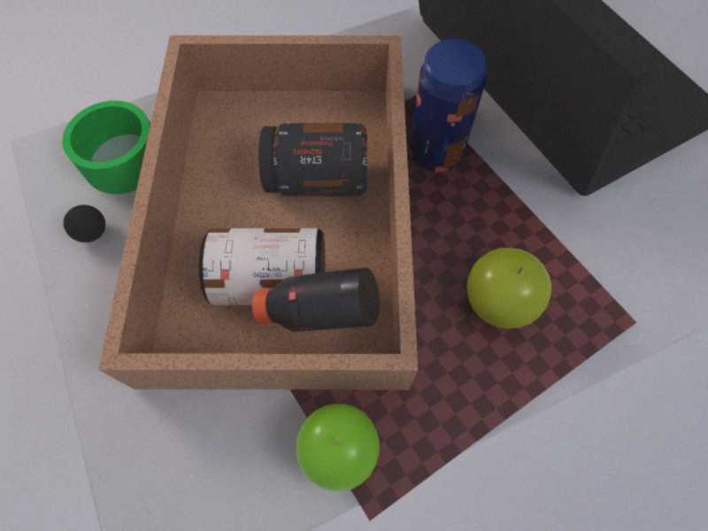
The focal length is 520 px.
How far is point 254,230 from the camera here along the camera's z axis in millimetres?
487

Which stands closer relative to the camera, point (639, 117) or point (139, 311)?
point (139, 311)

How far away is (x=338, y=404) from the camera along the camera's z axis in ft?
1.446

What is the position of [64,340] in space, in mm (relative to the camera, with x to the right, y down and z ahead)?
(-286, 74, 514)

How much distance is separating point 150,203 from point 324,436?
10.70 inches

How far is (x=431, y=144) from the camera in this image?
0.551 meters

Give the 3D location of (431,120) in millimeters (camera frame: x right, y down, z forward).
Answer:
(77, -145, 521)

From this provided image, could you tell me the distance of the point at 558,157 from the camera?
577 mm

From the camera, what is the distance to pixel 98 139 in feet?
1.995

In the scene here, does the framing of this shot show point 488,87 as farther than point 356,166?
Yes

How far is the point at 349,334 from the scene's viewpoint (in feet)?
1.677

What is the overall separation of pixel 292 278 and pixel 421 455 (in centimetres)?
19.7

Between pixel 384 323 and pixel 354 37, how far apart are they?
321 mm

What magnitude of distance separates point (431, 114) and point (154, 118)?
0.926ft

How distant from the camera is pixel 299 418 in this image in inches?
18.98

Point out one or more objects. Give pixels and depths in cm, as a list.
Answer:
- jar [313,158]: 51.7 cm
- ball [84,223]: 53.0 cm

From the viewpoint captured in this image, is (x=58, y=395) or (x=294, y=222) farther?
(x=58, y=395)

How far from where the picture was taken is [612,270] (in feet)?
1.790
